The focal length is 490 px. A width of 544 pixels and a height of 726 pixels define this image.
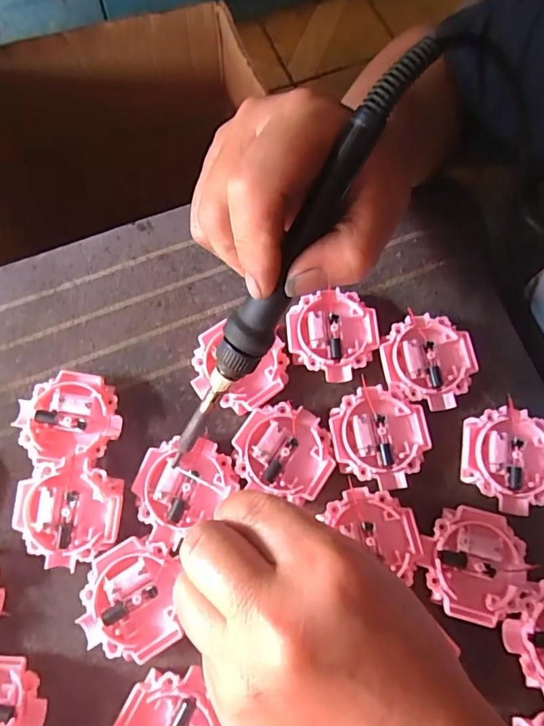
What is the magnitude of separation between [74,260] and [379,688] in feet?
0.894

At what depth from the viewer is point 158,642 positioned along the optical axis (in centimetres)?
23.9

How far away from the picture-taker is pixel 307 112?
0.571ft

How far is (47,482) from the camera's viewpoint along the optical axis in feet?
0.808

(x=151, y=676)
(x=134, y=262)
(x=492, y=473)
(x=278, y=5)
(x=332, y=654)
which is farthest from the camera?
(x=278, y=5)

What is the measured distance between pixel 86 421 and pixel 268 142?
176mm

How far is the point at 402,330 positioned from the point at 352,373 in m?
0.040

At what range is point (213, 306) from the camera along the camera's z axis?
0.299 m

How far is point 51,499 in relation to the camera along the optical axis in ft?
0.805

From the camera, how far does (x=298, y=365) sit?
11.17 inches

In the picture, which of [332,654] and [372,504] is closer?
[332,654]

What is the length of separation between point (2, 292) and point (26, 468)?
10.9cm

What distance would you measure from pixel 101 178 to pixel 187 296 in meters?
0.566

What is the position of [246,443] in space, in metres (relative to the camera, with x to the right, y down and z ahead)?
(-0.014, 0.043, 0.265)

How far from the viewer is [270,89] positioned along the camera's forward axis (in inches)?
46.32

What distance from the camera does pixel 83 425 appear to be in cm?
26.4

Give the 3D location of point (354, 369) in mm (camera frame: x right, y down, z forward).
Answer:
(47, 3, 281)

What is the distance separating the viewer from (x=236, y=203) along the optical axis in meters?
0.172

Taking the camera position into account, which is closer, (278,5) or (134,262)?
(134,262)

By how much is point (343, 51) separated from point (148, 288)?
1.190 metres

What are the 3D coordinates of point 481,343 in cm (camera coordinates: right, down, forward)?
(12.9, -1.3, 30.3)

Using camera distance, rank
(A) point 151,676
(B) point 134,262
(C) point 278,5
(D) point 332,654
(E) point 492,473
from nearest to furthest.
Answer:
(D) point 332,654
(A) point 151,676
(E) point 492,473
(B) point 134,262
(C) point 278,5

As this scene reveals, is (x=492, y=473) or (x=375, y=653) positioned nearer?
(x=375, y=653)
